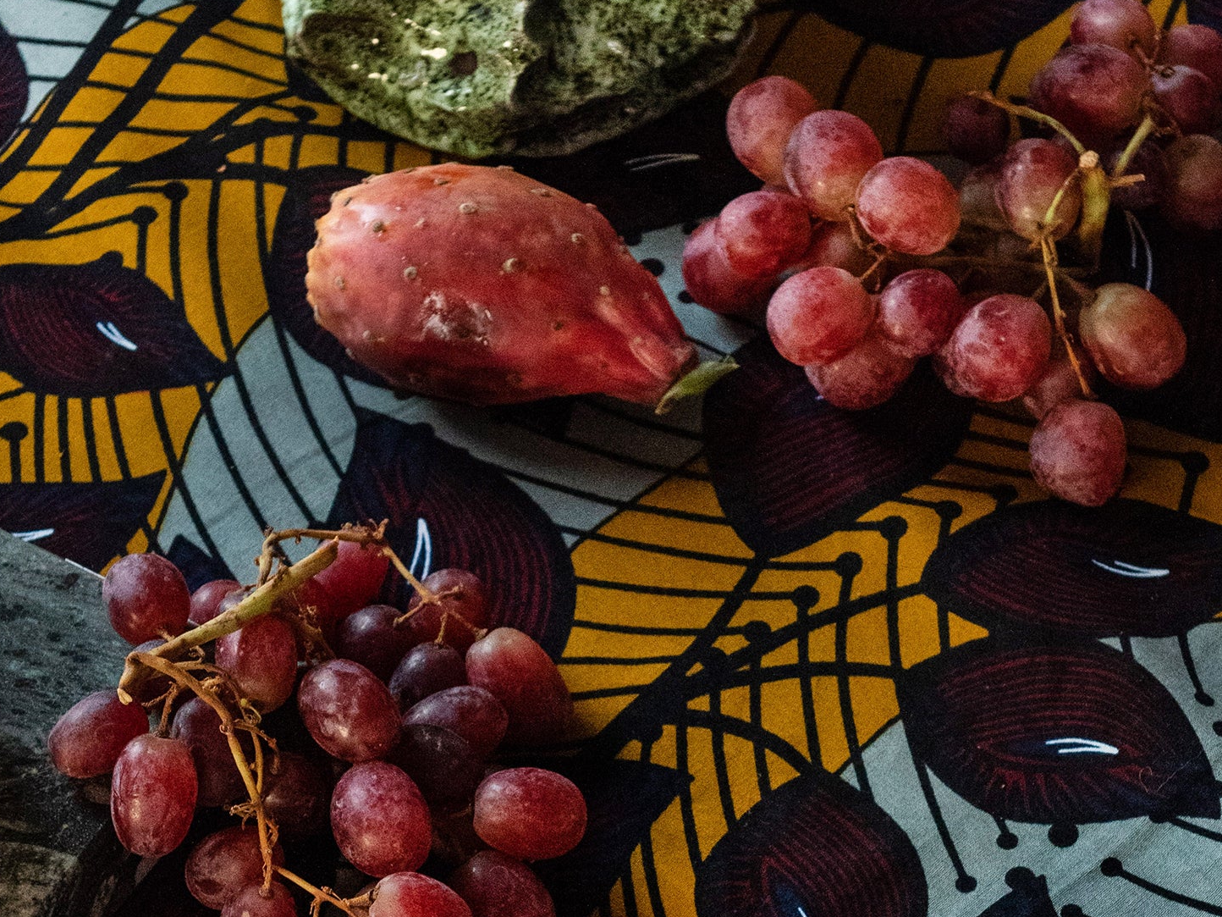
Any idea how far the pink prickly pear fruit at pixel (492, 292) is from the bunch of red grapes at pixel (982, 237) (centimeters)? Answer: approximately 11.1 centimeters
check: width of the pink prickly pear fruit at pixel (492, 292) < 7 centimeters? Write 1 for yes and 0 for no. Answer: 1
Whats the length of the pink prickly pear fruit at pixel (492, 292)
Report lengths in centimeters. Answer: approximately 8.2 centimeters
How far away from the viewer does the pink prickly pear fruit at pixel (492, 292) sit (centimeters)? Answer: approximately 78.1 centimeters
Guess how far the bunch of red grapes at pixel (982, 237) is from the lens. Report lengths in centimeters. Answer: approximately 81.4 centimeters
